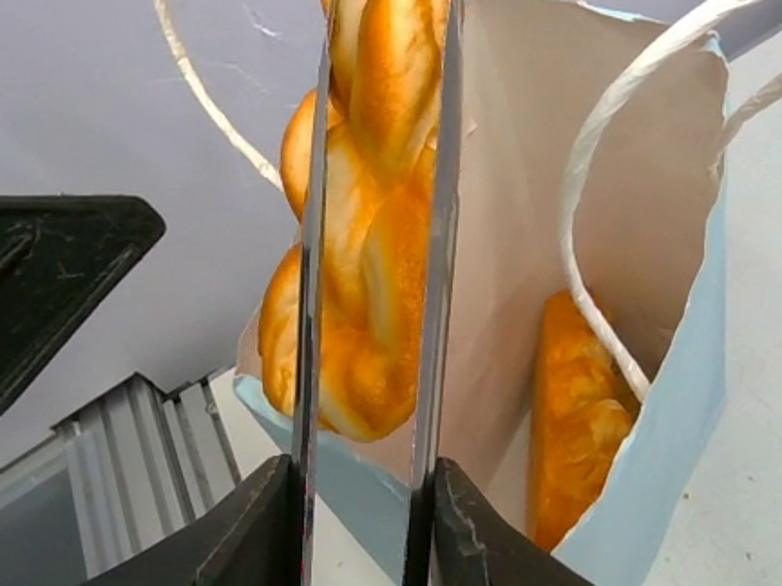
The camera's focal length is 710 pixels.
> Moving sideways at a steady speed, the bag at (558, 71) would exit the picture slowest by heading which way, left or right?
left
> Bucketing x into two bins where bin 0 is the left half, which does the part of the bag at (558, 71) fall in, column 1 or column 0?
column 1
